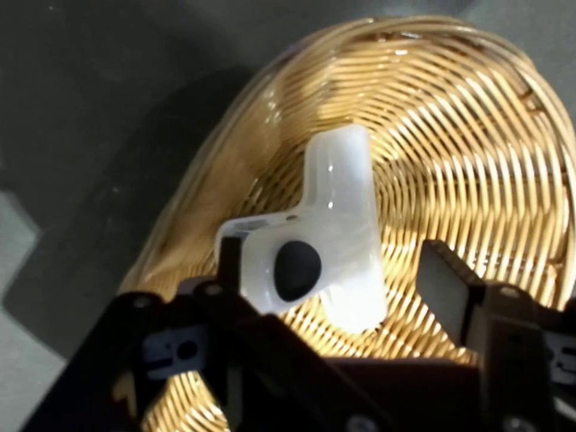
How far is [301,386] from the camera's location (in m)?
0.080

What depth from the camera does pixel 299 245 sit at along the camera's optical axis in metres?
0.157

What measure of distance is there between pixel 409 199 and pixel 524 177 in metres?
0.051

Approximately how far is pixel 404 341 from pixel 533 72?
0.130 m

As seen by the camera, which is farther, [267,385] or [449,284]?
[449,284]

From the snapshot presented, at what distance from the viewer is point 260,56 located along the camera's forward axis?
0.190m

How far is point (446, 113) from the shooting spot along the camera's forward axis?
7.40 inches

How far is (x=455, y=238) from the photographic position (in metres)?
0.210

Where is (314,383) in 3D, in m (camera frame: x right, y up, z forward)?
(0.005, -0.030, 0.080)

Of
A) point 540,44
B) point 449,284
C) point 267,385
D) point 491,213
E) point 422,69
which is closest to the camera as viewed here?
point 267,385

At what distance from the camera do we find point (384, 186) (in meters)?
0.217

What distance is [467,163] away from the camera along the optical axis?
198 millimetres

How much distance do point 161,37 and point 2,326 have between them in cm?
13.9

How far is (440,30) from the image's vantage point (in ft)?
0.496

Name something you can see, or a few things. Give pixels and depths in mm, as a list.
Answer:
- wicker basket (482,150): 192 mm

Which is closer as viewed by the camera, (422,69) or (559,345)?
(559,345)

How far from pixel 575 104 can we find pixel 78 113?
0.245 meters

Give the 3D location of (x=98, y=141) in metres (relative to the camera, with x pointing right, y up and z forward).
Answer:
(-0.078, 0.031, 0.176)
